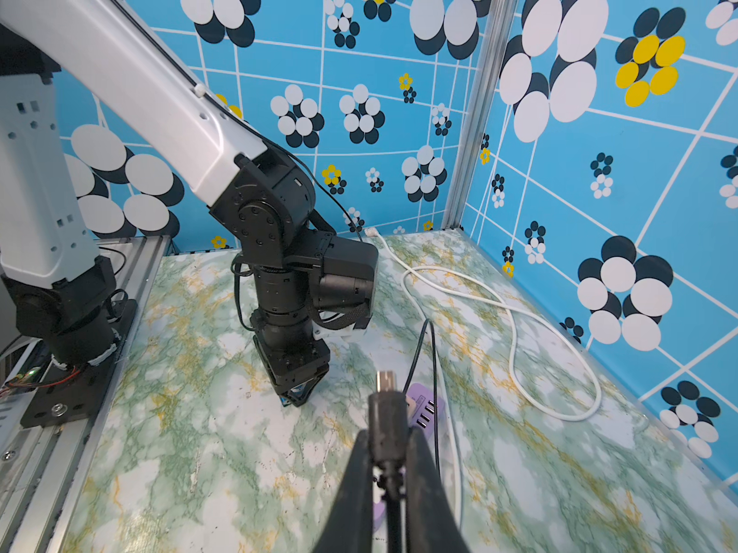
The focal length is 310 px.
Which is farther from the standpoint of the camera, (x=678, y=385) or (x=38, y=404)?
(x=678, y=385)

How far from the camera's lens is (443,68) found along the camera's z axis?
2.223 ft

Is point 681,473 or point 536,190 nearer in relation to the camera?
point 681,473

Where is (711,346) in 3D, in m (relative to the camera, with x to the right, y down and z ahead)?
(0.463, 0.089, 0.407)

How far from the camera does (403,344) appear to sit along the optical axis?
1.730 ft

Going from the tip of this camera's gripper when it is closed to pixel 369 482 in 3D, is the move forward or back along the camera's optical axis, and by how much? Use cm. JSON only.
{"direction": "back", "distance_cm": 2.3}

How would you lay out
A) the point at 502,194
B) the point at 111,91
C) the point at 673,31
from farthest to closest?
1. the point at 502,194
2. the point at 673,31
3. the point at 111,91

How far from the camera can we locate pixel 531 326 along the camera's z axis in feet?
1.948

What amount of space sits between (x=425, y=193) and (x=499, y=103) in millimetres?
255

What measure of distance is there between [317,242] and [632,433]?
1.665 feet

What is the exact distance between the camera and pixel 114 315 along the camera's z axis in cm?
46.9

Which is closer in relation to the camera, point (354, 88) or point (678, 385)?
point (678, 385)

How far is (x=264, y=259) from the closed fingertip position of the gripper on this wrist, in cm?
21.4

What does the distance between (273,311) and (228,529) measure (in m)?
0.203

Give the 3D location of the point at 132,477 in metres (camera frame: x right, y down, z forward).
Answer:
(-0.251, 0.199, 0.339)

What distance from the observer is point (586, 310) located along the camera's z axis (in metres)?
0.568

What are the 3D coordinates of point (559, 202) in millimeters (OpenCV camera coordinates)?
(374, -137, 597)

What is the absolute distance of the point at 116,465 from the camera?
34.7cm

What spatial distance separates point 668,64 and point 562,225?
259 millimetres

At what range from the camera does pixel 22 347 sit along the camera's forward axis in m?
0.418

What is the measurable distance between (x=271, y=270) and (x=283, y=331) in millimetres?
77

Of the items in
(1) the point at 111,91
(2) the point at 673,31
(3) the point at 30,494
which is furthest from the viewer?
(2) the point at 673,31

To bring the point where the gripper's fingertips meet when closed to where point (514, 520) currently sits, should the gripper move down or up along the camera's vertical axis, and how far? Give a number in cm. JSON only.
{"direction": "down", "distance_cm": 20.3}

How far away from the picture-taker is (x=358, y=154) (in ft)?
2.373

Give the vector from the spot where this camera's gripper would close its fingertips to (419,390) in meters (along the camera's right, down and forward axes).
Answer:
(0.072, 0.106, 0.356)

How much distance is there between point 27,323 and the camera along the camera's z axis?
1.181ft

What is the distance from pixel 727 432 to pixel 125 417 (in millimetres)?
768
